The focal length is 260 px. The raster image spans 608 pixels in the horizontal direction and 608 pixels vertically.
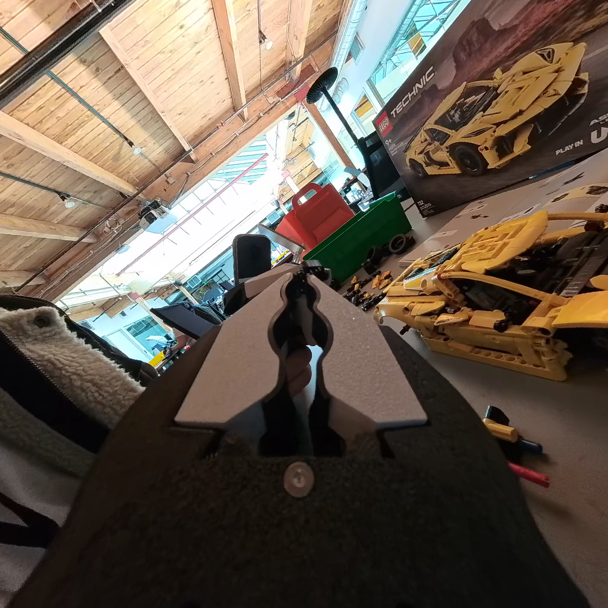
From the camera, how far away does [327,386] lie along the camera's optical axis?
2.87 inches

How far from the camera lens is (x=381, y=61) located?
15.550 ft

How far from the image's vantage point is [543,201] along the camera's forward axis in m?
0.303

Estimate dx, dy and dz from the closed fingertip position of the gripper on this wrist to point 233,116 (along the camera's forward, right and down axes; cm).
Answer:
(424.4, -121.3, -321.8)

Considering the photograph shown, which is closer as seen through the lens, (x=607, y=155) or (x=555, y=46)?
(x=607, y=155)

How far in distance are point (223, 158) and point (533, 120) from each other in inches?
218.26

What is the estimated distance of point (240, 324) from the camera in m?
0.096

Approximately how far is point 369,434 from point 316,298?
0.211ft

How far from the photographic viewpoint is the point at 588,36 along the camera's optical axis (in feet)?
0.951

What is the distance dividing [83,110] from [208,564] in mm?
4431

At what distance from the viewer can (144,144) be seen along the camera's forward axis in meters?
3.972

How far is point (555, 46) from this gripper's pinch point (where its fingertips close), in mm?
461

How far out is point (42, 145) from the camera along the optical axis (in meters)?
2.652

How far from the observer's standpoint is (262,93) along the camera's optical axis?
439.1 cm

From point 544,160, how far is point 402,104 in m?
0.276

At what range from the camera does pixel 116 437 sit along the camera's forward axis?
0.198 feet

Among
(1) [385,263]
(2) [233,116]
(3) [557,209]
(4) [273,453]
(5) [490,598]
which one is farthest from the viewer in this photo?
(2) [233,116]

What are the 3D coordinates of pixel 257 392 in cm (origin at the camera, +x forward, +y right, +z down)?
(7.1, -1.3, 2.4)

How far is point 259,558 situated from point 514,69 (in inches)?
22.32

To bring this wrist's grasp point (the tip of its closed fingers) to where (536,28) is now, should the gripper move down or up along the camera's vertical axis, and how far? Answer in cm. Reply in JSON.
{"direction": "up", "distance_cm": 32.6}

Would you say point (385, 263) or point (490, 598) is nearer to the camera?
point (490, 598)

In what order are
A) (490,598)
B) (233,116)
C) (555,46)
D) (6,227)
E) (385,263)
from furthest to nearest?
1. (233,116)
2. (6,227)
3. (385,263)
4. (555,46)
5. (490,598)

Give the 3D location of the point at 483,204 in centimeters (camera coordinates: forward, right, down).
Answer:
(44.9, 31.6, -17.5)

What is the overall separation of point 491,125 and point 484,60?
0.088 meters

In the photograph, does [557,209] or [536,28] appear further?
[536,28]

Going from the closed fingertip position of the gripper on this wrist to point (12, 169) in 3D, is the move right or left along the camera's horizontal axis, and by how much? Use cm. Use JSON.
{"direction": "left", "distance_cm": 334.2}

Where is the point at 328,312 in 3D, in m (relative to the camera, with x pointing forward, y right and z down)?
(0.102, 0.010, 0.003)
